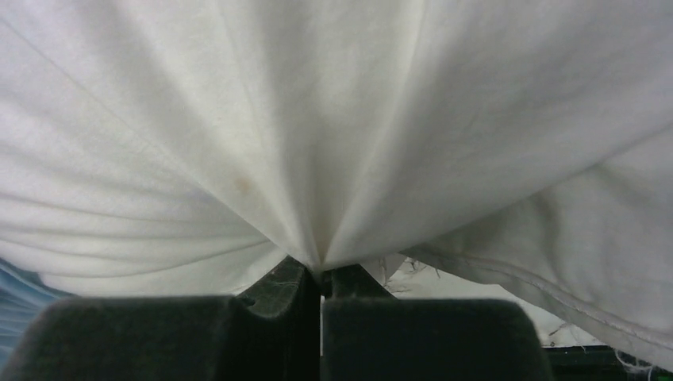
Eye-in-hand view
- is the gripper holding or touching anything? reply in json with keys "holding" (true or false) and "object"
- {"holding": true, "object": "white fabric"}
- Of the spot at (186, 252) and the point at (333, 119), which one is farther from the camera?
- Of the point at (333, 119) and the spot at (186, 252), the camera is farther from the spot at (186, 252).
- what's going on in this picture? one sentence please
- a close-up from a gripper's camera shows its two dark fingers pinching a piece of white fabric, which spreads out in folds across most of the view.
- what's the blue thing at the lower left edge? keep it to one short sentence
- it looks like a bit of blue, wrinkled fabric, though only a small part is in view.
